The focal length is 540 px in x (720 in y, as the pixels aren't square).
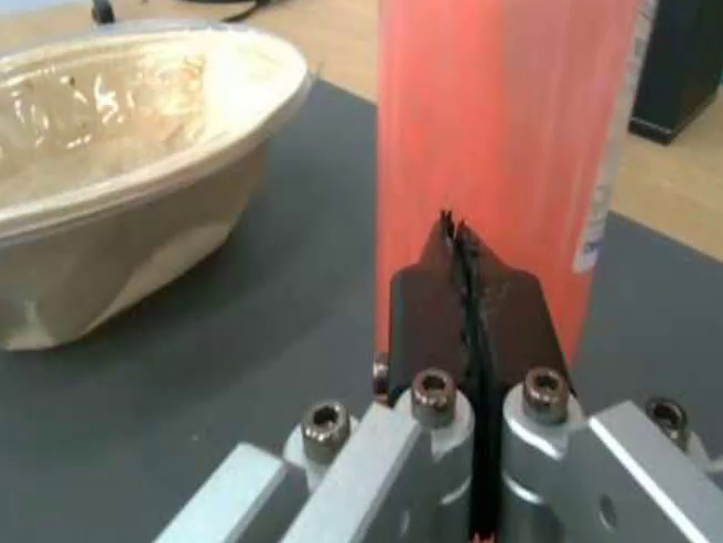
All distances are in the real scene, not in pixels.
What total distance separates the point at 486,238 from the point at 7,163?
250mm

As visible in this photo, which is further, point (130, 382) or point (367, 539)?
point (130, 382)

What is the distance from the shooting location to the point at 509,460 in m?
0.091

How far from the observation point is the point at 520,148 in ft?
0.435

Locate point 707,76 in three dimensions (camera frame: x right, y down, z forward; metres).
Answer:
(0.281, -0.119, 0.408)

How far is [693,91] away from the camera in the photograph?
1.288ft

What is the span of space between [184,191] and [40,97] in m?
0.122

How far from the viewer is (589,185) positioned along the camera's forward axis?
13.8cm

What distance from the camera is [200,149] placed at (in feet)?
0.724

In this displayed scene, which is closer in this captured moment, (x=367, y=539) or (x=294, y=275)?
(x=367, y=539)

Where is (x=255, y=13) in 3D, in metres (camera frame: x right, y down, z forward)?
(-0.130, -0.238, 0.664)

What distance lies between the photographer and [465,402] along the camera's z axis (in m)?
0.093

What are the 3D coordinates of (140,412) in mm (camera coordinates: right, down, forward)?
(-90, 43, 228)

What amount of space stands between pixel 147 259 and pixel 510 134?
0.178m

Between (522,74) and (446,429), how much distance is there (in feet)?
0.230

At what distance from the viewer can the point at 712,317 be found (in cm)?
25.9

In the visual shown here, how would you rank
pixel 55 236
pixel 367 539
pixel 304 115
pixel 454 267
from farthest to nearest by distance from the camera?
pixel 304 115 → pixel 55 236 → pixel 454 267 → pixel 367 539

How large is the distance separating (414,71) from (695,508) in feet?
0.328

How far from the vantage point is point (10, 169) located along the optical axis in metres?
0.277

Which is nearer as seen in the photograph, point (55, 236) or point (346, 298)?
point (55, 236)

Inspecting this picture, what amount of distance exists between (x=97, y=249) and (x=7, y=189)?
8.5 cm

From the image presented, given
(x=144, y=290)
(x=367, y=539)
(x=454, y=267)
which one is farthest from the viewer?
(x=144, y=290)

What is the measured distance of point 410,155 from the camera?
0.148m
